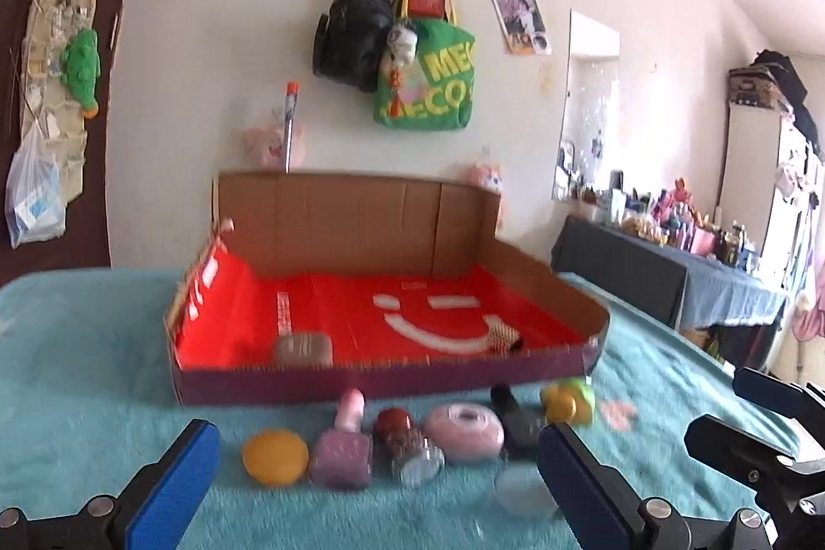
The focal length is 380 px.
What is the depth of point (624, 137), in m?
1.352
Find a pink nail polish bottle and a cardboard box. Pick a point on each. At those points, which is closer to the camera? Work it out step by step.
Pink nail polish bottle: pixel (340, 455), depth ≈ 20.2 cm
Cardboard box: pixel (295, 222), depth ≈ 45.5 cm
Comparison: 20.2 < 45.5
Closer: pink nail polish bottle
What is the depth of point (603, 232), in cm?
122.8
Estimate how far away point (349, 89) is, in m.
1.139
